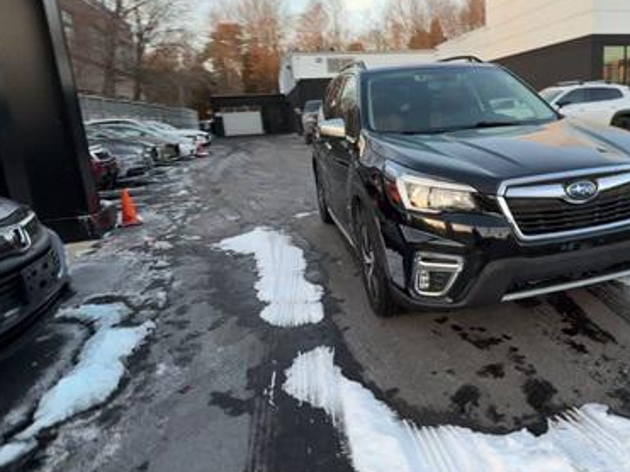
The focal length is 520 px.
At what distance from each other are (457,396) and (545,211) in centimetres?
109

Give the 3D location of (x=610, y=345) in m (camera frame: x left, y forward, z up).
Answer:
(-1.78, 2.86, -0.66)

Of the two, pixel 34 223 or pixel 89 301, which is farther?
pixel 89 301

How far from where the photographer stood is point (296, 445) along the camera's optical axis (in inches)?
95.7

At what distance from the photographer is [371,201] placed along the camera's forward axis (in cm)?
330

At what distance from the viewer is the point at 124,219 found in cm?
808

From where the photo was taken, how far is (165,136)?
1955cm

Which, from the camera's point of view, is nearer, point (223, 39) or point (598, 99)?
point (598, 99)

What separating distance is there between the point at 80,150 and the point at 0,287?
15.0 feet

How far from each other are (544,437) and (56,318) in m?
3.66

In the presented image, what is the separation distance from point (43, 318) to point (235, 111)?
41748mm

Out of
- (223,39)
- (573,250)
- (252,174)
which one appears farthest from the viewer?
(223,39)

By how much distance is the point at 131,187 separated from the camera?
1260cm

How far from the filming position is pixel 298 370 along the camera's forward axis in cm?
313

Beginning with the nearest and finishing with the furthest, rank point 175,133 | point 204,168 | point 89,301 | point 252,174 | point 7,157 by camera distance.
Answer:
point 89,301, point 7,157, point 252,174, point 204,168, point 175,133

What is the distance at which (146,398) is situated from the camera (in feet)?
9.97

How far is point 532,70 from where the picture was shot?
2378cm

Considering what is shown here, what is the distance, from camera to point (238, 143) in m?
31.7

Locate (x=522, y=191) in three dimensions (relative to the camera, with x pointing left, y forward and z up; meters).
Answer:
(-1.09, 2.59, 0.24)

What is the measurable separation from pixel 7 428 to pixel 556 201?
3.07 m

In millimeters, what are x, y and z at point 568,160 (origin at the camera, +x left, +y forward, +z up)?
(-1416, 2724, 426)

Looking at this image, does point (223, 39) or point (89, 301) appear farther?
point (223, 39)

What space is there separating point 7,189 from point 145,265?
1.63 metres
